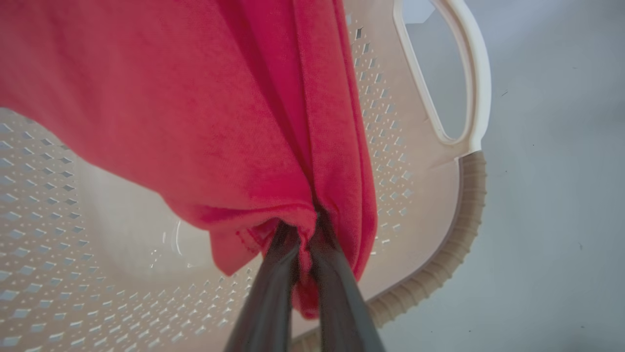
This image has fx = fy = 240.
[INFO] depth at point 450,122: 31.0 cm
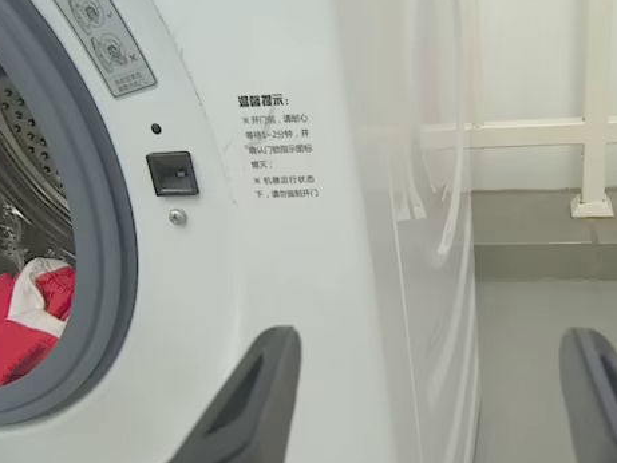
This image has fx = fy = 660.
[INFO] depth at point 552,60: 109.7 cm
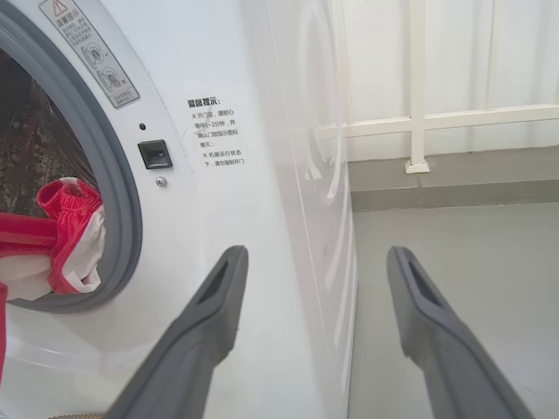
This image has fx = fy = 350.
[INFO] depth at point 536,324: 59.3 cm
